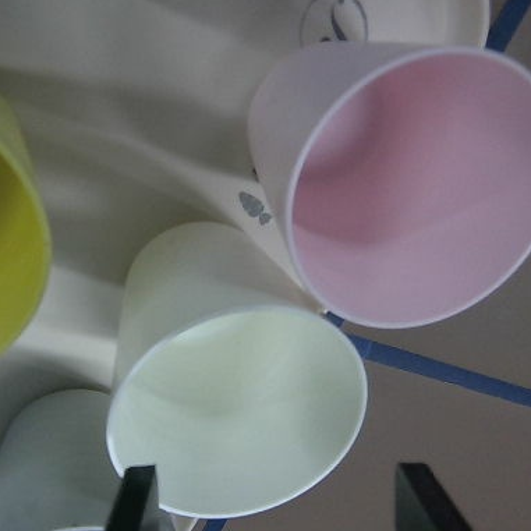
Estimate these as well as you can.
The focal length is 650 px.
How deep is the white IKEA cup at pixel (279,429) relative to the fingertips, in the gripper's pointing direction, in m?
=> Approximately 0.061 meters
